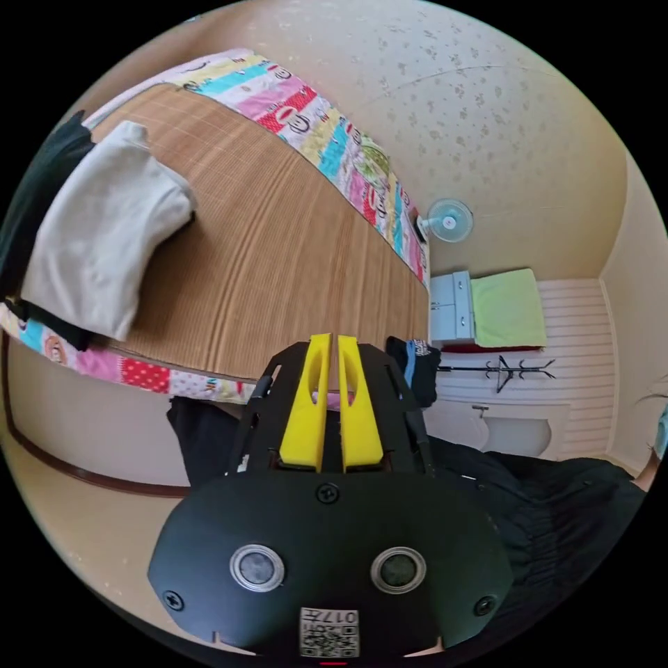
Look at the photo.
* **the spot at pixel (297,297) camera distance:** 49 cm
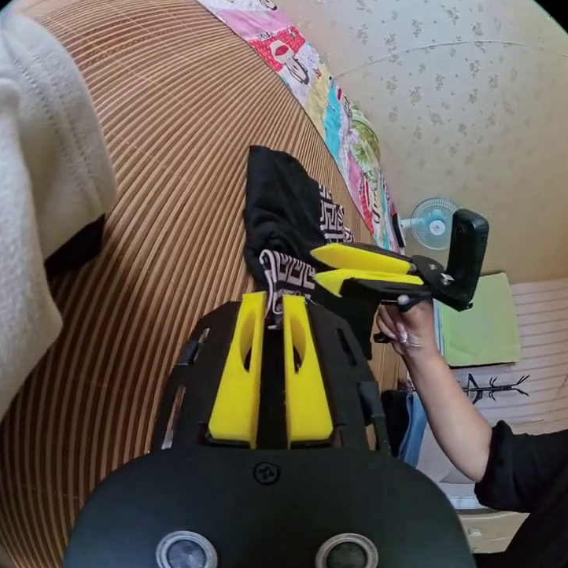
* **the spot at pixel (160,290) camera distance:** 14 cm
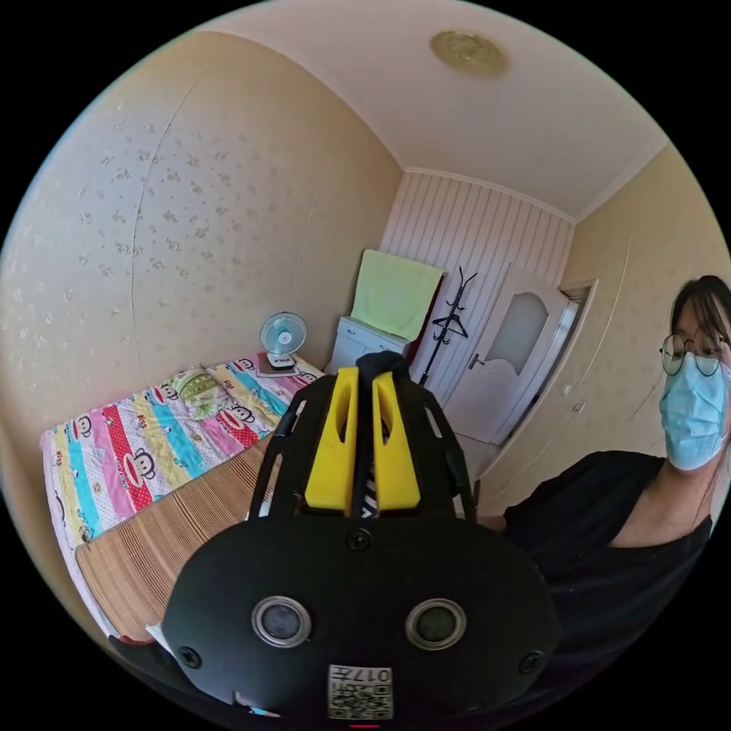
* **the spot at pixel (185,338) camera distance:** 95 cm
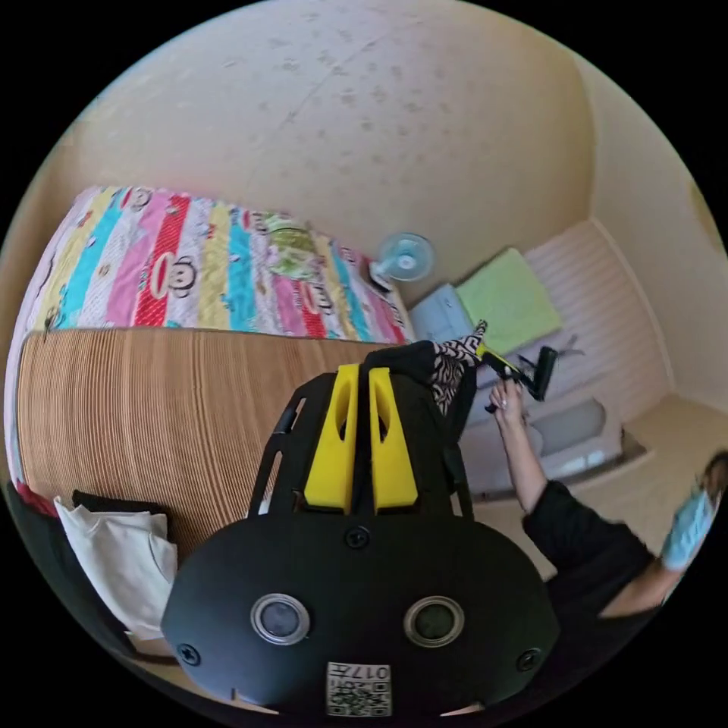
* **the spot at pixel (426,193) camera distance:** 94 cm
